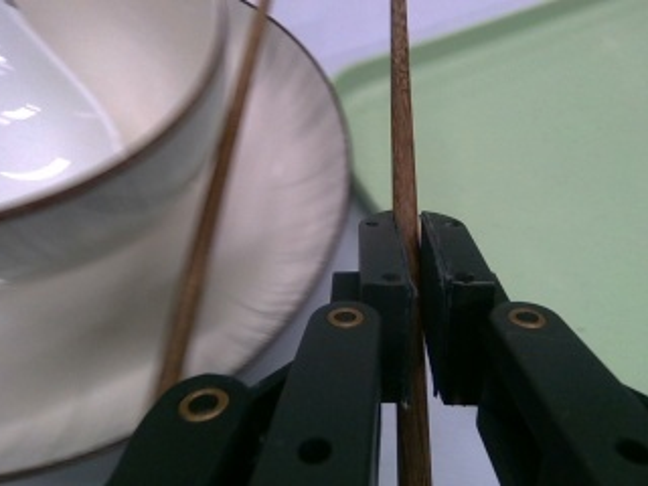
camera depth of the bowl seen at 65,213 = 0.09 metres.
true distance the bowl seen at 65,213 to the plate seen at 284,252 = 0.07 metres.
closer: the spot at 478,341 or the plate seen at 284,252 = The spot at 478,341.
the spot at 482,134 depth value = 0.19 metres.
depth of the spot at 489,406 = 0.07 metres.
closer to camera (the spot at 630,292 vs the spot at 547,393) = The spot at 547,393.
